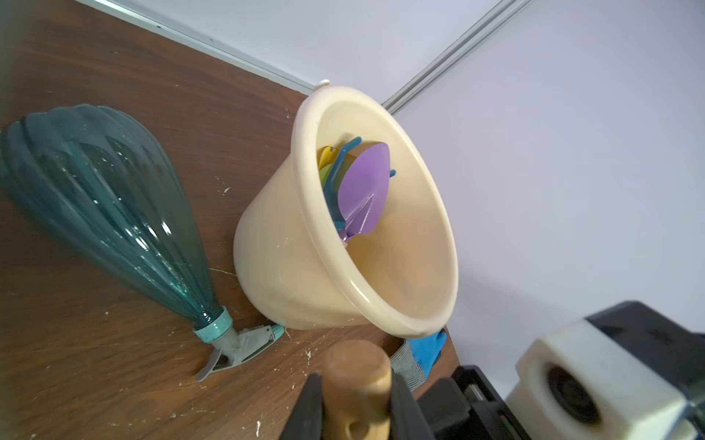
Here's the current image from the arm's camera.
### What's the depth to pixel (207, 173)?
29.2 cm

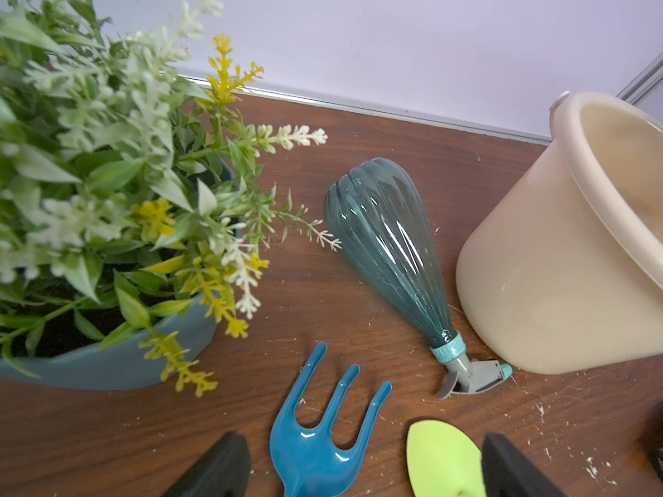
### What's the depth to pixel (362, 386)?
25.5 cm

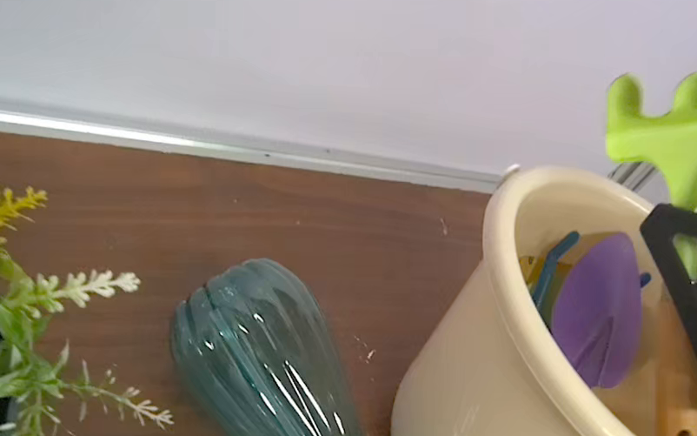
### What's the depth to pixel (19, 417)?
17.5 cm

